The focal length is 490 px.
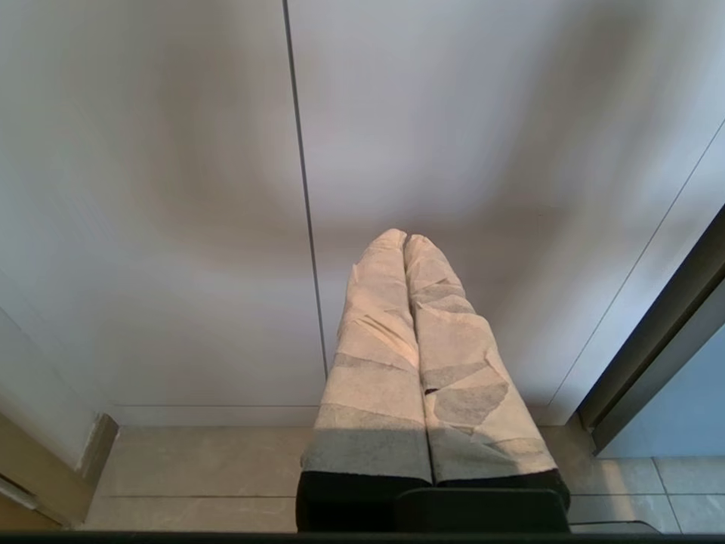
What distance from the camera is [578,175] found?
574 millimetres

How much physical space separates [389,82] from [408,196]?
0.15m

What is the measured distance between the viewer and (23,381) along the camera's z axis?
0.75 m

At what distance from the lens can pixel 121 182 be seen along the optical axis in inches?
21.55

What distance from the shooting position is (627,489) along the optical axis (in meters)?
1.02

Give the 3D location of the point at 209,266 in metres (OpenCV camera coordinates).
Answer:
(-0.207, -0.008, 0.660)

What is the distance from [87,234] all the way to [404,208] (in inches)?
15.47

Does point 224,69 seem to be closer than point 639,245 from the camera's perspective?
Yes

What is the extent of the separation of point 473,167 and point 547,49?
0.14 meters

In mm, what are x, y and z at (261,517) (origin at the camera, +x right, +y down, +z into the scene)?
(-199, 480, 948)

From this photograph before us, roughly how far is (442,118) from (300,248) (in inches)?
9.76

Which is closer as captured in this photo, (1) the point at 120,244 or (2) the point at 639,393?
(1) the point at 120,244

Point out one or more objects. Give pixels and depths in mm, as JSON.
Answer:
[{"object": "cabinet doors", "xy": [178, 189], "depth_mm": 559}]

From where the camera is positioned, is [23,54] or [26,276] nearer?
[23,54]

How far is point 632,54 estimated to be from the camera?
46.7 cm

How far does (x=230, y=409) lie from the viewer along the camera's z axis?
39.23 inches

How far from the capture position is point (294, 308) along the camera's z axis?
745 mm

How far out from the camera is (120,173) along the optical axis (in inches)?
21.20
